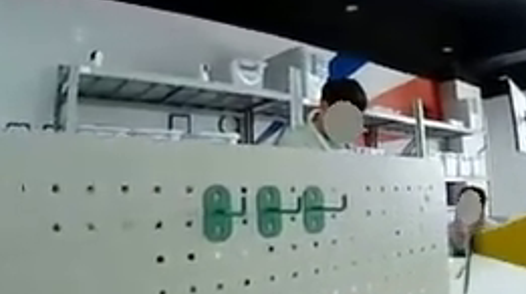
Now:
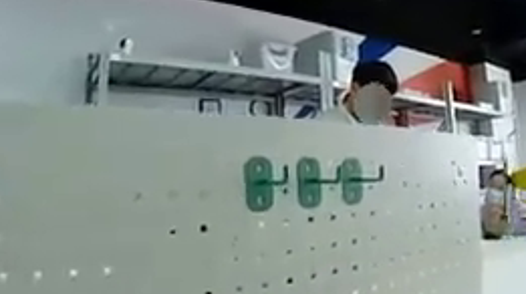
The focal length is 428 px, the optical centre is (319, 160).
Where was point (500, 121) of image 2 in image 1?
[470, 138]
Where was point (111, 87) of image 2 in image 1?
[80, 100]
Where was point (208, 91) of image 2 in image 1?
[178, 106]
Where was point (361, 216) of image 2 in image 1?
[324, 245]
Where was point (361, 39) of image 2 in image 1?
[332, 55]
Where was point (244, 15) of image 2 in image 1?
[215, 28]
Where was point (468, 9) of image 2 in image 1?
[437, 26]
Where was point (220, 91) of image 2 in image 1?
[190, 106]
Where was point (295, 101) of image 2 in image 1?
[264, 117]
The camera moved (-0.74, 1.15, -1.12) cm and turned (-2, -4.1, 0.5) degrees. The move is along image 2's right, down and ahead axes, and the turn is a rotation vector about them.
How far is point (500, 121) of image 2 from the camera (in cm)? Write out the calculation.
In image 1: (470, 138)
Lens distortion: too large to triangulate
Depth ≈ 465.3 cm
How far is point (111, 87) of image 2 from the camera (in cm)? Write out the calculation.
In image 1: (80, 100)
Lens distortion: too large to triangulate
Depth ≈ 249.8 cm
